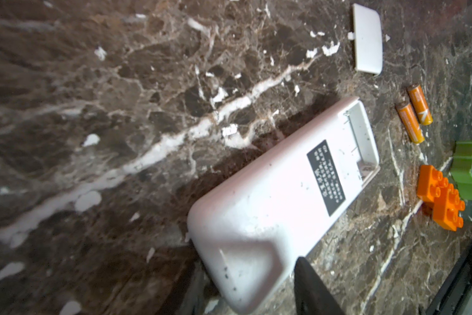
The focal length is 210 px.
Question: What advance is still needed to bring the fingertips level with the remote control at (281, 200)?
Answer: 17 millimetres

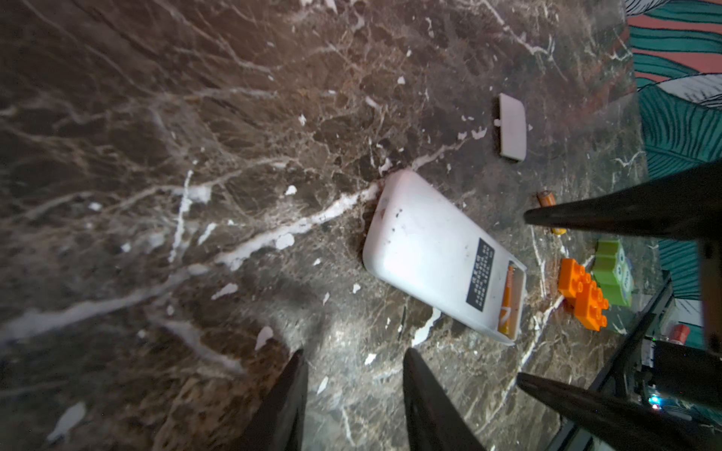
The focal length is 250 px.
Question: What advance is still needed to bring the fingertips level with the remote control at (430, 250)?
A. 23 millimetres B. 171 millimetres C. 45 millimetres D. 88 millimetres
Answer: C

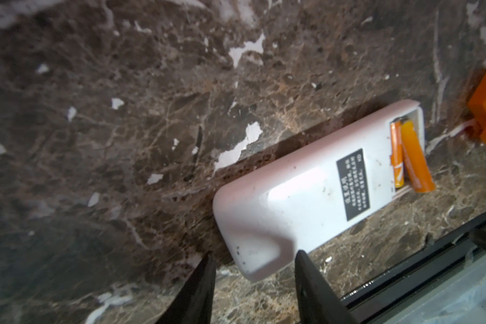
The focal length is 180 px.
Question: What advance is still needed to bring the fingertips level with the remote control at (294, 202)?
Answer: 10 millimetres

